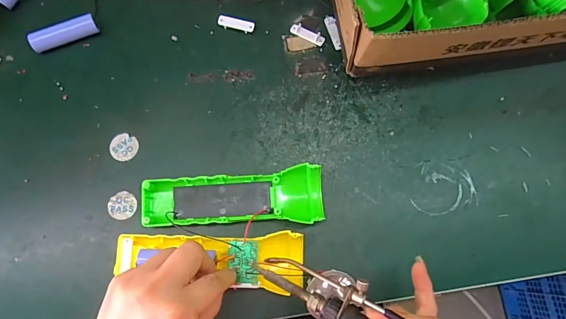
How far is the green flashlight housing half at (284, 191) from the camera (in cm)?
33.3
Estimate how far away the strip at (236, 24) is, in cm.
37.6
